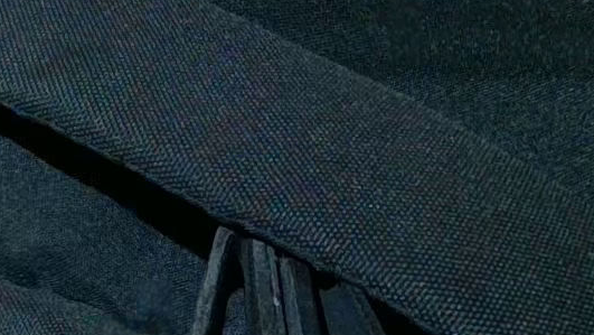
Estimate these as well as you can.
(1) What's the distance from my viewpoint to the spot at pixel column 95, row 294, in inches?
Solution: Estimated at 5.7 in.
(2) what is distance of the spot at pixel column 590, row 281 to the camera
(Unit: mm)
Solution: Roughly 109 mm from the viewpoint.
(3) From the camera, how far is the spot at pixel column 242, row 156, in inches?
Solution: Close to 4.4 in.
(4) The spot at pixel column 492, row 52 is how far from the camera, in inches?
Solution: That's 6.7 in.
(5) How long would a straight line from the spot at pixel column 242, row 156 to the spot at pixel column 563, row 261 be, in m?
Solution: 0.050 m or so.
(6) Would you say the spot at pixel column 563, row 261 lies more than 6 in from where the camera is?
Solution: No.
